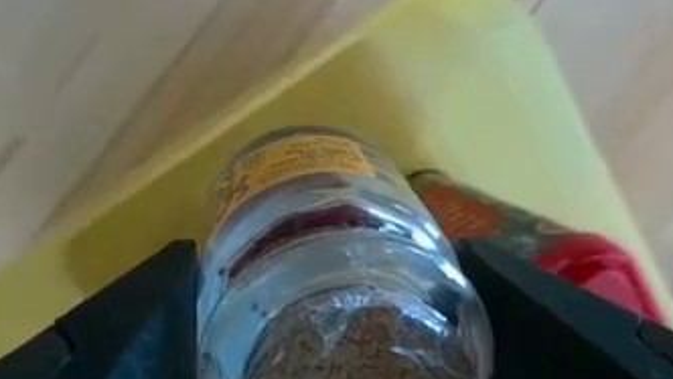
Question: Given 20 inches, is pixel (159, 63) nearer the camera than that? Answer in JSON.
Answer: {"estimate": true}

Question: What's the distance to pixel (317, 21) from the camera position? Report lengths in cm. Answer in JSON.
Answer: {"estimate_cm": 18.3}

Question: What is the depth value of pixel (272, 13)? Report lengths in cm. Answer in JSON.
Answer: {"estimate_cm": 18.0}

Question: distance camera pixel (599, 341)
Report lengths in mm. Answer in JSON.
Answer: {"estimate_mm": 73}

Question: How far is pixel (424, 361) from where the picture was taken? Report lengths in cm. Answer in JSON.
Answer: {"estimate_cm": 8.1}

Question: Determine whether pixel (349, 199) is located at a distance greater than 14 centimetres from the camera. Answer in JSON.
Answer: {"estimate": false}

